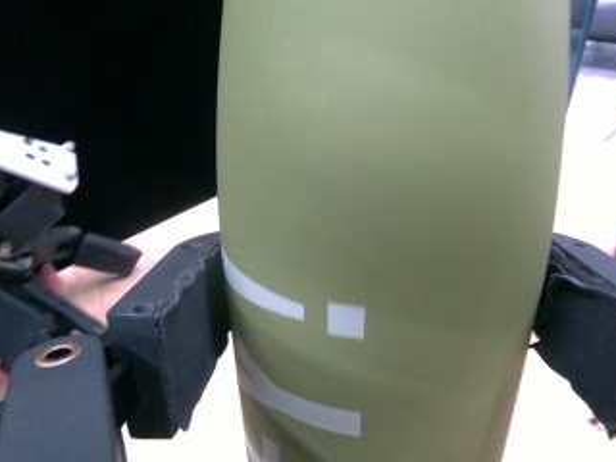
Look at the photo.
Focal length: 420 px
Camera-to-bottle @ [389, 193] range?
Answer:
62 mm
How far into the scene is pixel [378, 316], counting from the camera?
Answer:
68 mm
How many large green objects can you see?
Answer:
Just one
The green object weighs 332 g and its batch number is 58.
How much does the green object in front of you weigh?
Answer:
The green object weighs 332 g.
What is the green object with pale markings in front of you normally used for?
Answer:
It is normally used for holding a drink.
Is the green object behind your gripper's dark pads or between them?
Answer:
Between
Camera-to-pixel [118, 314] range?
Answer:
68 mm
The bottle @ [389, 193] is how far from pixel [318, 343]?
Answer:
29 mm
